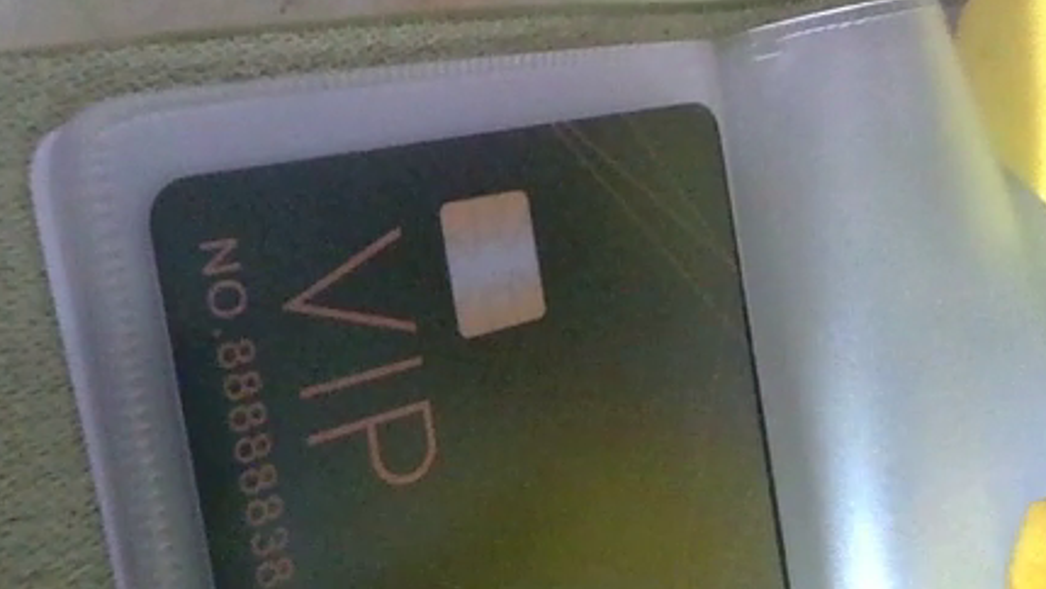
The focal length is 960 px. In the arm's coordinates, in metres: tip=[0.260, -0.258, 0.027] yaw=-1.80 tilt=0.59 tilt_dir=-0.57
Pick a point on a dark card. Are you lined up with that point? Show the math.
Dark card: at (475, 458)
Going straight down, the gripper lands at: (534, 488)
Error right in the image ~ -0.007 m
Error up in the image ~ 0.005 m
Image right, in the arm's axes = (cos(yaw), sin(yaw)) = (cos(-1.80), sin(-1.80)) = (-0.227, -0.974)
Image up, in the arm's axes = (-sin(yaw), cos(yaw)) = (0.974, -0.227)
Move = error right * image right + error up * image up = -0.007 * (-0.227, -0.974) + 0.005 * (0.974, -0.227) = (0.006, 0.006) m
New position = tip + move = (0.260, -0.258) + (0.006, 0.006) = (0.266, -0.252) m
Length of the move = sqrt(0.006**2 + 0.006**2) = 0.008 m
Lined up (within 0.02 m)? 0.008 < 0.02, so yes
